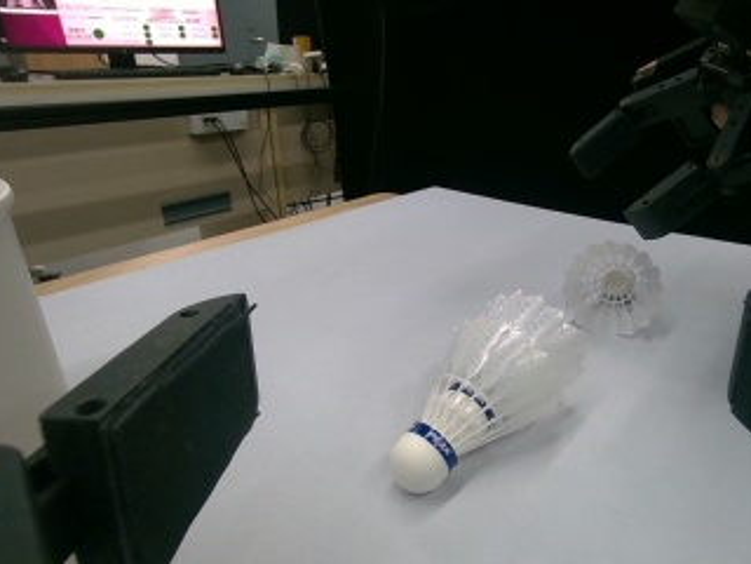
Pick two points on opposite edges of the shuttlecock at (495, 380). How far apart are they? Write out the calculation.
Real size ~ 11.5 cm
Endpoints: (396, 481), (561, 314)
Apparent size = sqrt((561 - 396)**2 + (481 - 314)**2) = 235 px
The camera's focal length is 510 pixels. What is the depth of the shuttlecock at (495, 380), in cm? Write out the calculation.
Distance = focal length * real size / apparent size = 510 * 11.5 / 235 = 25.0 cm
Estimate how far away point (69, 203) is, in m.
1.28
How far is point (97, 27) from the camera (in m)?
1.49
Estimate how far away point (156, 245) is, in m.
1.47
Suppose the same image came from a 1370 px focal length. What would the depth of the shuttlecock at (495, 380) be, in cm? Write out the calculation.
Distance = focal length * real size / apparent size = 1370 * 11.5 / 235 = 67.0 cm
